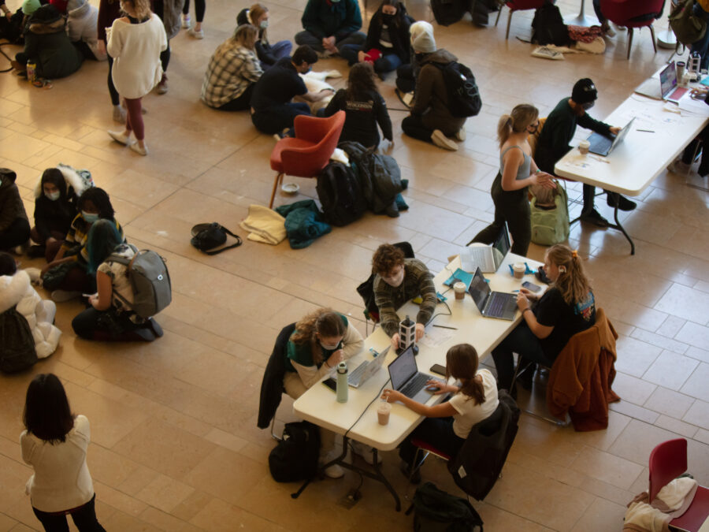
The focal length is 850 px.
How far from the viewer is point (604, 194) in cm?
796

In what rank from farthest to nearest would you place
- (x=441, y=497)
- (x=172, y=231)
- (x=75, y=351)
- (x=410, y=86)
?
(x=410, y=86)
(x=172, y=231)
(x=75, y=351)
(x=441, y=497)

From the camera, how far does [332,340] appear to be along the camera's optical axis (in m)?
4.81

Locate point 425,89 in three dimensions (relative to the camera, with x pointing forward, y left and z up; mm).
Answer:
(8398, -697, 1745)

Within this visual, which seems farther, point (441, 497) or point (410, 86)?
point (410, 86)

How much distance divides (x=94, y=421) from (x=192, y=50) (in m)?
5.97

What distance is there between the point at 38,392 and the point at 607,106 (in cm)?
709

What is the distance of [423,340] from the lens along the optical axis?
5.27 m

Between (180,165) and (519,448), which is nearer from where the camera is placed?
(519,448)

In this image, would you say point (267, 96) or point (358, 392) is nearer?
point (358, 392)

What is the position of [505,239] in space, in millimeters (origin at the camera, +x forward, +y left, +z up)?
(5891, -1046, 186)

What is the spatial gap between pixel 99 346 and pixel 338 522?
7.80 ft

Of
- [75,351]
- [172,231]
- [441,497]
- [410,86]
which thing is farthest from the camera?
[410,86]

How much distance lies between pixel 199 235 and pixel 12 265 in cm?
168

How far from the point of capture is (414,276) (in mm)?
5457

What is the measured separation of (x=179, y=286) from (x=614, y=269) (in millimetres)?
3561

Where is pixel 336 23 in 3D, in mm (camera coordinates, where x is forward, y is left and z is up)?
(10242, 214, 2926)

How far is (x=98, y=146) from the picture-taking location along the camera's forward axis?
8562mm

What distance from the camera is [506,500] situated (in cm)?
507

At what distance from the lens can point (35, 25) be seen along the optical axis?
9461 millimetres

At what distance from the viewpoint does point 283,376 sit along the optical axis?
5156 mm

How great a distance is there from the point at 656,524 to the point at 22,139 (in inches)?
277

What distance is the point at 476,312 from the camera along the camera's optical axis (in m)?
5.49
